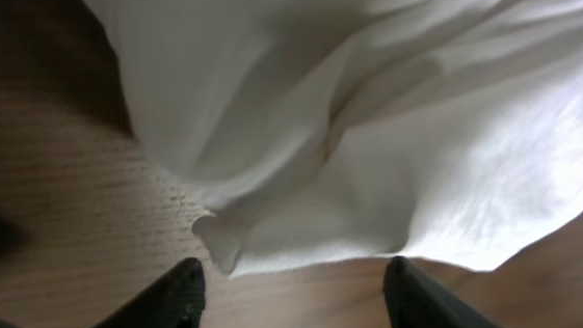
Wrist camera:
Comparing the point at column 130, row 17 and the point at column 483, row 39, the more distant object is the point at column 483, row 39.
Relative to the camera, the point at column 413, row 303 sits at a depth of seven centimetres.
The segment joining the point at column 25, row 67 and the point at column 130, row 17 has a length of four centimetres.
The distance between the camera and the point at column 526, row 78 comes out to nine centimetres.
